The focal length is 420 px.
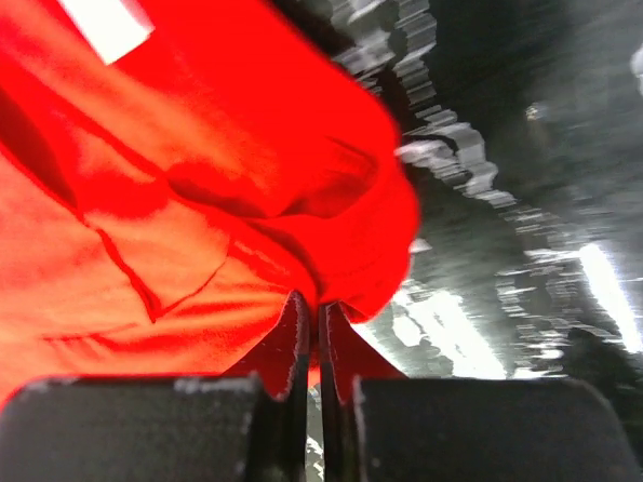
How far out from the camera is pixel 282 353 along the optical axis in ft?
0.295

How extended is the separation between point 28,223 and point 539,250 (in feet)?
0.580

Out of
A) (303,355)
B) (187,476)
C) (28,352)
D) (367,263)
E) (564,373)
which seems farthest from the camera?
(28,352)

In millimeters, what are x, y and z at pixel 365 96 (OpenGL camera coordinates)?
(11, 37, -108)

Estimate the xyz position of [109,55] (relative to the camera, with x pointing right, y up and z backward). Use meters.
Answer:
(-0.058, 0.051, -0.115)

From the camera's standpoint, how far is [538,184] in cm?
11.4

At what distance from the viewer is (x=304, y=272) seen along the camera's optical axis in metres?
0.138

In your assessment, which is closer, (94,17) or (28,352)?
(94,17)

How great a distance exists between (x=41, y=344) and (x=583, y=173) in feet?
0.753

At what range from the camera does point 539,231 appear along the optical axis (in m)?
0.123

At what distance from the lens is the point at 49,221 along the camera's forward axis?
0.153m

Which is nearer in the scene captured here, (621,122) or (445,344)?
(621,122)

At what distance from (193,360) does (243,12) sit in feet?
0.449

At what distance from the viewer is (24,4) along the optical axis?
112 mm

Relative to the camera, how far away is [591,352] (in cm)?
14.6

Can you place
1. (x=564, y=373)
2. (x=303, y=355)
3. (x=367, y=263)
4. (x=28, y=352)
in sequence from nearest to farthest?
(x=303, y=355) < (x=367, y=263) < (x=564, y=373) < (x=28, y=352)

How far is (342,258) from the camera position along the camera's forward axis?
5.33 inches

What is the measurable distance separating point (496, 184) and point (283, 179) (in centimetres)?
6.1

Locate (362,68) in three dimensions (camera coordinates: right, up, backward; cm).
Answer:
(1.0, 4.3, -10.7)

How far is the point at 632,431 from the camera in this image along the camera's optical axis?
167mm

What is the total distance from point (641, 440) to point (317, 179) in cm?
16.9
